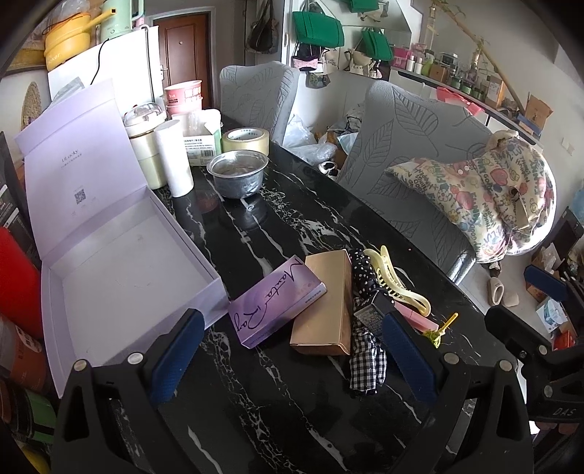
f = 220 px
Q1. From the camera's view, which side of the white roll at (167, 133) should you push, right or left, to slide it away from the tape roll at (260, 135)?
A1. Right

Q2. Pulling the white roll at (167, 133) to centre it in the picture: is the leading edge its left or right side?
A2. Right

